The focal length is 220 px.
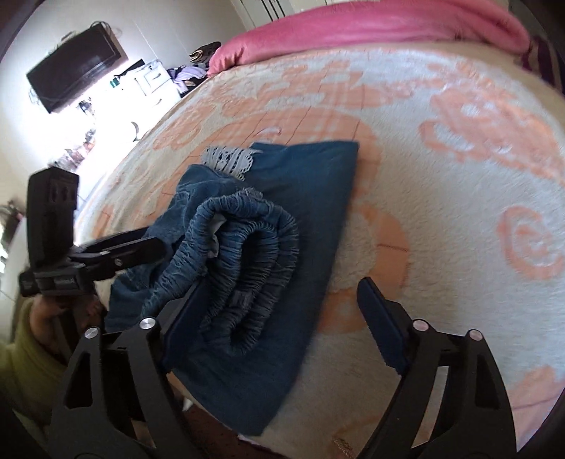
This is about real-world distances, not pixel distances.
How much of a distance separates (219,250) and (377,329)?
9.2cm

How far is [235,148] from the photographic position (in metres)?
0.205

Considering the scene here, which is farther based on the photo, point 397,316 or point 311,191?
point 311,191

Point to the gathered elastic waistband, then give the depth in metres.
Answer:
[244, 254], 0.129 metres

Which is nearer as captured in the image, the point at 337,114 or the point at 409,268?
the point at 409,268

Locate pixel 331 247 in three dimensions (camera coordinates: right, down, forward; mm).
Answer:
(31, 15, 136)

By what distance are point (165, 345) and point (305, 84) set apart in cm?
42.8

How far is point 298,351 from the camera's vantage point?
0.360ft

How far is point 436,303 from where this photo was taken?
94 millimetres

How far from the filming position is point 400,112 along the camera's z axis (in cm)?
20.8

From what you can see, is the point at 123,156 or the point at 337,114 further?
the point at 123,156

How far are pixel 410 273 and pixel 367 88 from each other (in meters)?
0.287

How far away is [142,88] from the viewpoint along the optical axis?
3.688ft

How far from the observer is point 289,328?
0.117 m

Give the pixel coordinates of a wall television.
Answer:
[73,67]

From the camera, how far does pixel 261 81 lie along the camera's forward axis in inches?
18.10

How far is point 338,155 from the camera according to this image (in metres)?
0.169

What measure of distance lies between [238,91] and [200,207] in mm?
484

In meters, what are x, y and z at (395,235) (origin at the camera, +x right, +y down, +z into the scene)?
(0.075, 0.007, 0.131)
